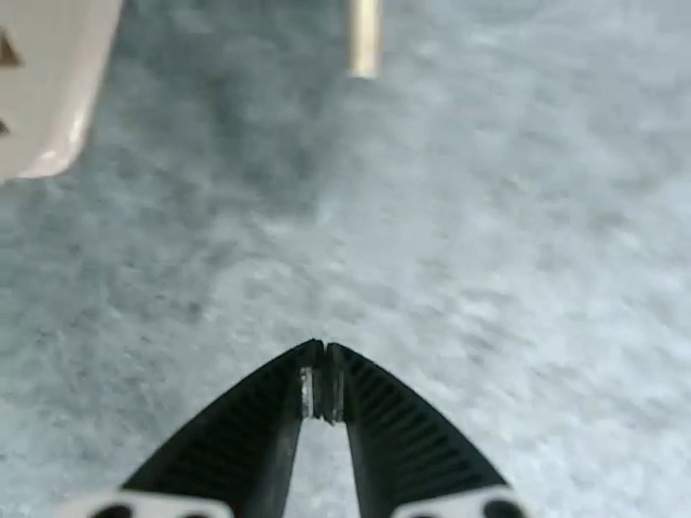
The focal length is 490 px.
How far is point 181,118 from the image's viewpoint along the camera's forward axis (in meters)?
0.133

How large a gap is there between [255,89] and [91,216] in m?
0.065

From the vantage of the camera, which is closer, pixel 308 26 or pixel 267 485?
pixel 267 485

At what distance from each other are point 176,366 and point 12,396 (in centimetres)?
6.9

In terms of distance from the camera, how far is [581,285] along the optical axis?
0.152 m

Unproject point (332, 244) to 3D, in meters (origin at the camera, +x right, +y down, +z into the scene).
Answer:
(-0.008, -0.005, 0.148)

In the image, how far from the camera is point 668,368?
0.166 m

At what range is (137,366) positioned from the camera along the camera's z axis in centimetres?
17.4

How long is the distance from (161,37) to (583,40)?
105 mm

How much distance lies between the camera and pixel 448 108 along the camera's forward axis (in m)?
0.128

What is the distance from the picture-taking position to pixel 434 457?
88mm

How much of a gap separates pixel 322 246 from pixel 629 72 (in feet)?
0.308

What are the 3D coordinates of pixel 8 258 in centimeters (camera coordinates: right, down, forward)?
(-11.3, 0.0, 15.6)

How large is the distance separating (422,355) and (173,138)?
0.104 metres

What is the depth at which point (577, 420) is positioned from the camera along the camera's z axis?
179mm

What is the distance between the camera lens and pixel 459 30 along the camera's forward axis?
0.392ft

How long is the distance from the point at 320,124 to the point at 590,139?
7.2 cm

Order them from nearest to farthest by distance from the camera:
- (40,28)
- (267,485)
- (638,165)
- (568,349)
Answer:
(267,485), (40,28), (638,165), (568,349)

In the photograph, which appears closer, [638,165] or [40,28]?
[40,28]

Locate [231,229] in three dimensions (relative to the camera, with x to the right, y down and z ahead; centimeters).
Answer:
(-3.9, -0.9, 14.7)

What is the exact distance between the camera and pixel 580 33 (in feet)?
0.389

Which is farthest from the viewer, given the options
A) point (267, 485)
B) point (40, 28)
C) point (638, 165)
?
point (638, 165)

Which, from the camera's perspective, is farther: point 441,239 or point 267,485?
point 441,239
